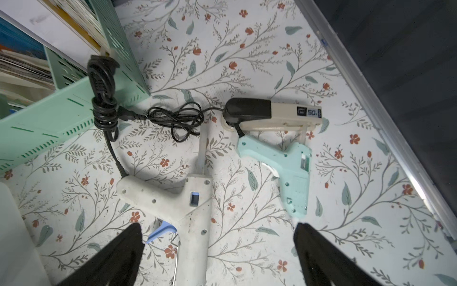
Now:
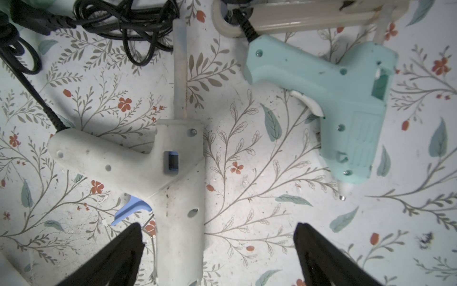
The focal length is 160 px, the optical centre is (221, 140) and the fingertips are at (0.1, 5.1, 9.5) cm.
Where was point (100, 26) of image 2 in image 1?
[160, 120]
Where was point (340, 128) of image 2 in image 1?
[287, 184]
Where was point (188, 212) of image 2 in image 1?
[201, 230]
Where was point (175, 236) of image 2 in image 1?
[192, 247]
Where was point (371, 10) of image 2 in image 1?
[298, 126]
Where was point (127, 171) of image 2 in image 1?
[166, 203]
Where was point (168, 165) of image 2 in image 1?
[191, 201]
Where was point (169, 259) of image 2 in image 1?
[186, 264]
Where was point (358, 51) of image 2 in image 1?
[292, 146]
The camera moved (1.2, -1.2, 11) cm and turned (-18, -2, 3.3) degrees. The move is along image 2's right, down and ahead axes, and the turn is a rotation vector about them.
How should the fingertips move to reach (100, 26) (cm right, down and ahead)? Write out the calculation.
Match in image 1: (160, 120)
Lens distortion: small
With the camera's turn undone = (160, 120) rotated by (18, 2, -3.3) degrees = (158, 70)
Disparity in x = 158 - 100 = 58 px
Pixels from centre = 158 - 221 = -63 px
Depth = (focal length · move right - pixels from centre · move ahead) / disparity = (160 · 1.2 - (-63) · 11) / 58 = (192 - (-693)) / 58 = 885 / 58 = 15.3 cm
Right of the camera ≈ -11.6 cm
Down from the camera ≈ -10.2 cm
From the fingertips = (right, down, depth) - fingertips = (-11.6, -10.2, 15.3) - (0.1, 5.1, 9.5) = (-11.7, -15.3, 5.8) cm
Would the fingertips close on that exact spot? no
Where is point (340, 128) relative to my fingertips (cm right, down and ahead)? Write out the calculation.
Match in image 1: (287, 184)
Lens distortion: small
With the camera's turn undone = (287, 184) rotated by (18, 2, -3.3) degrees = (292, 129)
Disparity in x = 292 - 340 = -48 px
Pixels from centre = 292 - 221 = 71 px
Depth = (focal length · move right - pixels from centre · move ahead) / disparity = (160 · 1.2 - 71 · 11) / (-48) = (192 - 781) / (-48) = -589 / (-48) = 12.3 cm
Right of the camera = (x - centre x) · depth / focal length = (340 - 221) · 12.3 / 160 = 9.1 cm
Down from the camera = (y - centre y) · depth / focal length = (128 - 140) · 12.3 / 160 = -0.9 cm
From the fingertips = (right, down, depth) - fingertips = (9.1, -0.9, 12.3) - (0.1, 5.1, 9.5) = (9.0, -6.0, 2.8) cm
Would the fingertips close on that exact spot? no
